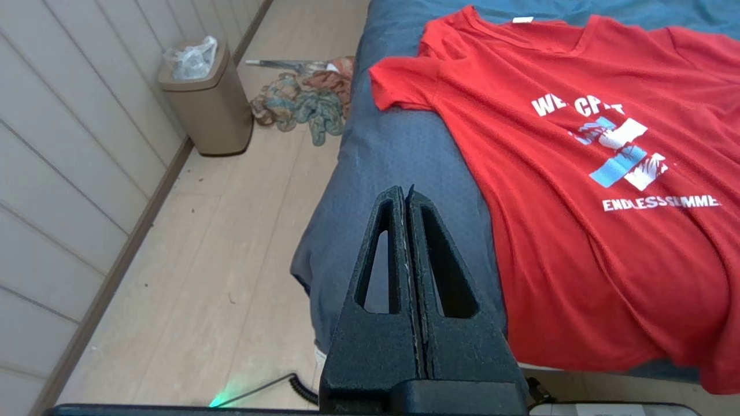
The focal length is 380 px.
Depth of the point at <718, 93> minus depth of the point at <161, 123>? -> Approx. -29.0 inches.
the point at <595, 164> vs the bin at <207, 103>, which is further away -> The bin at <207, 103>.
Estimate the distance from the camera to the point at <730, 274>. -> Approx. 14.2 inches.
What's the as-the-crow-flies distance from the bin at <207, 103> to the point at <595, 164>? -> Approx. 41.7 inches.
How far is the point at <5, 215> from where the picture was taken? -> Approx. 30.8 inches.
